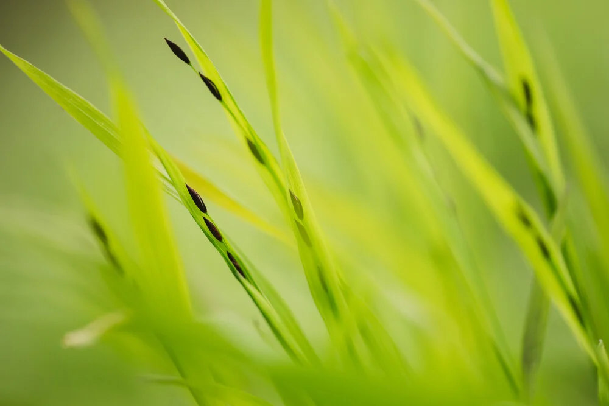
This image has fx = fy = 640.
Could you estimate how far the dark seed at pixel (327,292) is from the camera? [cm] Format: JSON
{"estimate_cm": 9.6}
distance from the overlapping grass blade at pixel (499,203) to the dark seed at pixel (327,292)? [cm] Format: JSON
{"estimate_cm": 3.1}
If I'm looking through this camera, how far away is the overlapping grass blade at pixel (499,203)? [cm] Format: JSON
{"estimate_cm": 10.1}
